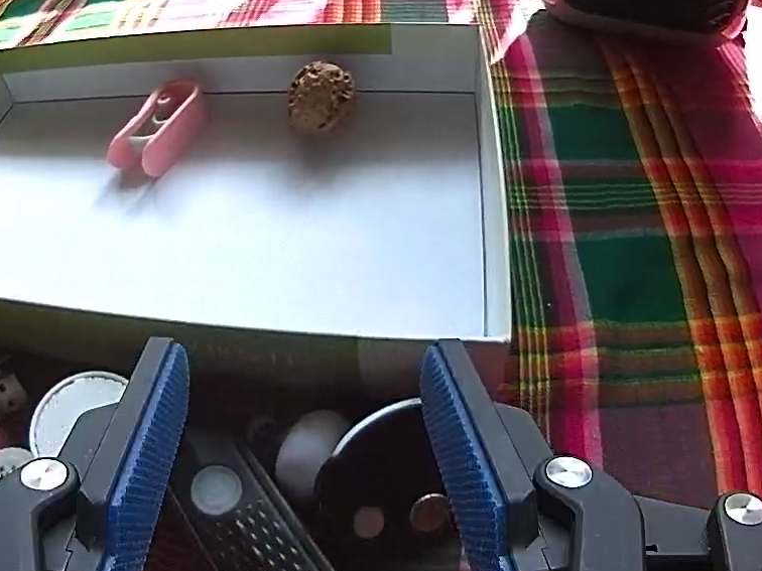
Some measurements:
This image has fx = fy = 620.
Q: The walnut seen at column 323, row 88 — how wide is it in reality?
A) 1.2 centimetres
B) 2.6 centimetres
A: B)
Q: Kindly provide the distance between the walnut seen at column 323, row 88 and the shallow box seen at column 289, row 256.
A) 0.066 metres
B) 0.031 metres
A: A)
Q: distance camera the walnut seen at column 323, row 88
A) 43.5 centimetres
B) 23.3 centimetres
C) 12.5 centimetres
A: B)
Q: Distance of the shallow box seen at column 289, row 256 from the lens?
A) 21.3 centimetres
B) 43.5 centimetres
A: A)
